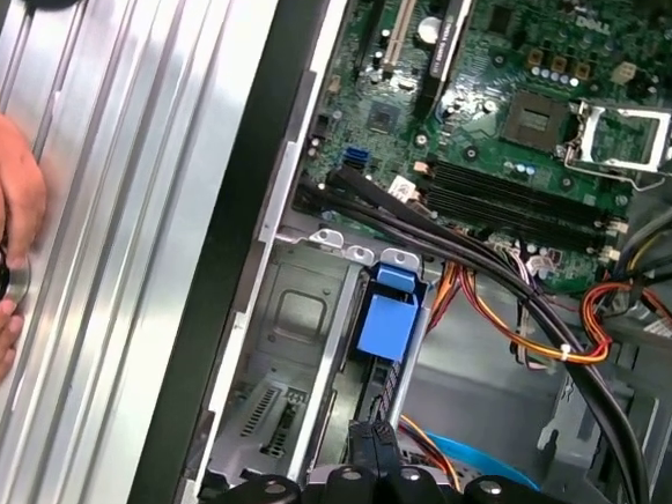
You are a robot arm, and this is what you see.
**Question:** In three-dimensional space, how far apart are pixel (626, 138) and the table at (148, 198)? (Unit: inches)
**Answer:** Approx. 14.7 in.

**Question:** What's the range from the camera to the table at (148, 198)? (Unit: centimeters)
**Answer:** Approx. 37.0 cm.

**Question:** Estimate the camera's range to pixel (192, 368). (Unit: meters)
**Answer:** Approx. 0.191 m.

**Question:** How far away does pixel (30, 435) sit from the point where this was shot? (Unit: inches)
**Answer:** Approx. 14.6 in.

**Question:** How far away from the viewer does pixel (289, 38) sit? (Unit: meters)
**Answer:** Approx. 0.190 m.

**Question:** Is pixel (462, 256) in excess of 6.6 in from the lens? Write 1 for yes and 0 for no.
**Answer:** 1

